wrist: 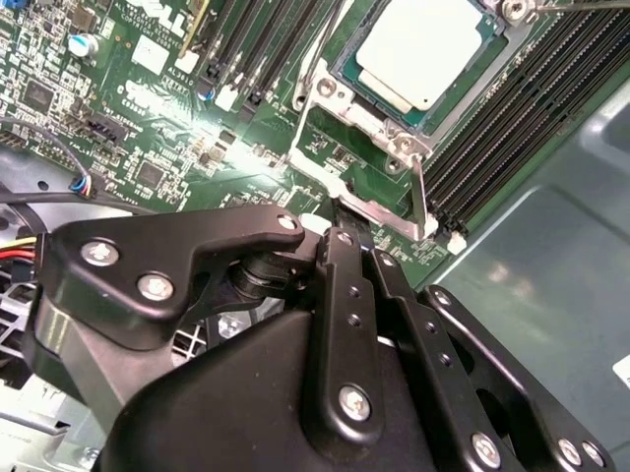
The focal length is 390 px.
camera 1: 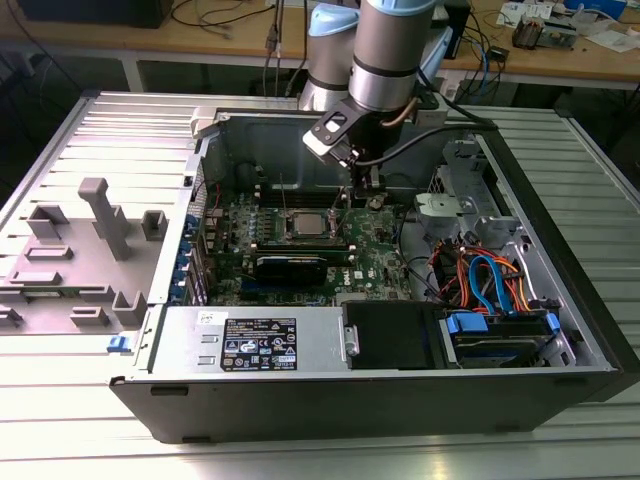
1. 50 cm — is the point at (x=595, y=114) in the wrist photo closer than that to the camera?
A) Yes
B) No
A
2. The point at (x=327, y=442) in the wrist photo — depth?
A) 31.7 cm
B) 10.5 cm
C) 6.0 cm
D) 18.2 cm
C
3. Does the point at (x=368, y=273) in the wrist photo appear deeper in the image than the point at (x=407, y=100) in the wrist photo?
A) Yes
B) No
B
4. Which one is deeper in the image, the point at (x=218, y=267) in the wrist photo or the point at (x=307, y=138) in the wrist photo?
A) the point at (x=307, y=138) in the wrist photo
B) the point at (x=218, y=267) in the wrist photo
A
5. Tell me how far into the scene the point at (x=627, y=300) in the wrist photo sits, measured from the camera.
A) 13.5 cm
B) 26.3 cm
A
